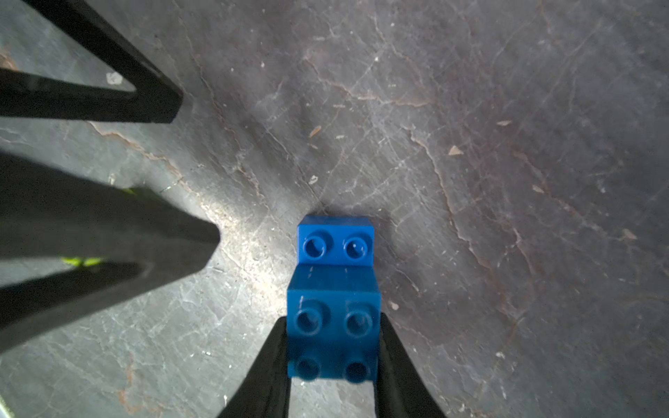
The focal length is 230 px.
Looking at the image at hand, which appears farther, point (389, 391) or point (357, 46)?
point (357, 46)

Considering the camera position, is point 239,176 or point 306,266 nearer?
point 306,266

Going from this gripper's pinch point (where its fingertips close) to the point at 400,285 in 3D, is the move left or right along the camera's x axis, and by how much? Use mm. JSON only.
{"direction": "right", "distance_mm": 35}

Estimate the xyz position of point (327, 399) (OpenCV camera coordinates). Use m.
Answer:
(-0.001, 0.097, 0.124)

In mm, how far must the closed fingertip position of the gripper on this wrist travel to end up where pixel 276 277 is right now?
40

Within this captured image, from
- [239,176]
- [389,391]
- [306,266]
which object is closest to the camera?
[389,391]

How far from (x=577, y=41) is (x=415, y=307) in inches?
5.31

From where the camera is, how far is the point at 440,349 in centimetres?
11.9

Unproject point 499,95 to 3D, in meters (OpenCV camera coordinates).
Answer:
(0.078, -0.046, 0.107)

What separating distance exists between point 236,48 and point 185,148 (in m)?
0.051

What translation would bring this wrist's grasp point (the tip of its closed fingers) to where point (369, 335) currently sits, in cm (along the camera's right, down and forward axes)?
(1.3, -0.9, -1.6)

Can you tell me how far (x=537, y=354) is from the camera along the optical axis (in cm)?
11.7

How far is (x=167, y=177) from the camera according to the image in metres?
0.117

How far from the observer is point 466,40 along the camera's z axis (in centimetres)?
10.6

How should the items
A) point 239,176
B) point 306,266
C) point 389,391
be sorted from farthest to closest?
point 239,176 > point 306,266 > point 389,391

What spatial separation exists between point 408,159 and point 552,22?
0.271ft

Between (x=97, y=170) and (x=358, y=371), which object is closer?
(x=358, y=371)

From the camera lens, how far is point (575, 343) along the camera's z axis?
116 millimetres

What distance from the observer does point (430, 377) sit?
121 millimetres

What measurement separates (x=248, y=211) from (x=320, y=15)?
92 millimetres

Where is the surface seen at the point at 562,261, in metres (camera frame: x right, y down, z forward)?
(0.113, 0.026, 0.113)

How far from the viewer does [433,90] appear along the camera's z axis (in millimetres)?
108

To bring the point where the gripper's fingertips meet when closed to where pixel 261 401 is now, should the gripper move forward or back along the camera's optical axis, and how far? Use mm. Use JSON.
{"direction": "back", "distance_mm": 36}

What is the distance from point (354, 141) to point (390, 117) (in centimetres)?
1.9

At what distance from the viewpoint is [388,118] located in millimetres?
110

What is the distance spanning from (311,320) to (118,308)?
0.116 metres

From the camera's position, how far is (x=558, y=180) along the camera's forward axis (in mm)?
109
